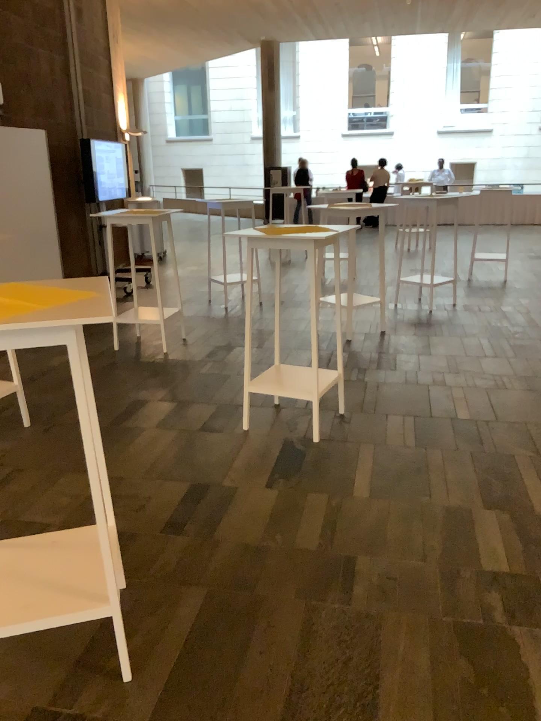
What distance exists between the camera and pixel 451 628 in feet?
6.78

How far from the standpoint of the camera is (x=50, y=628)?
201cm

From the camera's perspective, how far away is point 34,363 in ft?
13.3

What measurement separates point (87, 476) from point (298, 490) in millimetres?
1127

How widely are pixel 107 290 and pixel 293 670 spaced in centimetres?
131

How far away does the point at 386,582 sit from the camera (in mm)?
2297

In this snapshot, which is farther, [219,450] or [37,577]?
[219,450]

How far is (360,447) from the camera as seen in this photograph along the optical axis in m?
3.39

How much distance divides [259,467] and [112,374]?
1.87 meters

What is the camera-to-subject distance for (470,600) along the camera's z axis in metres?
2.20

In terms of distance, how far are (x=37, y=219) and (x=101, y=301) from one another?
233 cm

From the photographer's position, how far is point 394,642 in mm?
2016

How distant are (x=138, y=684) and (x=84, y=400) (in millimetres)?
908

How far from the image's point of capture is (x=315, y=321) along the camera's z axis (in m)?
3.31

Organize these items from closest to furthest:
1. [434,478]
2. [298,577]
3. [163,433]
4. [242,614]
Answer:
[242,614] < [298,577] < [434,478] < [163,433]

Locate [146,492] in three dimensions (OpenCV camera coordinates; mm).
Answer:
(-615, 662, 2973)

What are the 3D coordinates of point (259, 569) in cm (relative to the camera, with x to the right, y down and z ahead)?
(-5, 83, 240)

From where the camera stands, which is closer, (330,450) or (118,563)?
(118,563)

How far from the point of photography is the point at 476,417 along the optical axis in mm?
3803

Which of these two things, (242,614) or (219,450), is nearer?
(242,614)

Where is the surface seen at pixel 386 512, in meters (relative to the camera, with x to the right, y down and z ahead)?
(0.52, 0.70, 2.76)

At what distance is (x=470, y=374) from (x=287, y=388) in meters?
1.82

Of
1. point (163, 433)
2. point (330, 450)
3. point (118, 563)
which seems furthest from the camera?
point (163, 433)
